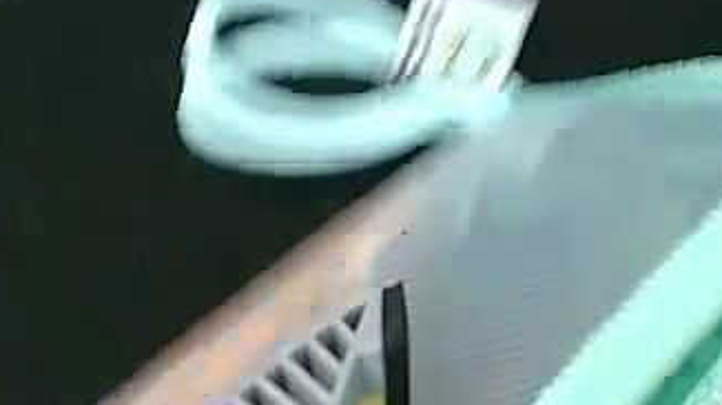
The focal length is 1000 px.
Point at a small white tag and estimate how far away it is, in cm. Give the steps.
Pixel: (466, 29)
Opposite edges: (407, 15), (517, 56)
Span in pixels = sqrt((517 - 407)^2 + (56 - 15)^2) = 117 px
True span ≈ 3.3 cm
Depth = focal length * true span / span in pixels = 1000 * 3.3 / 117 = 28.2 cm
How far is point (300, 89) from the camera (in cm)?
26.8
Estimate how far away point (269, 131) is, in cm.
25.8
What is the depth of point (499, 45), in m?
0.280
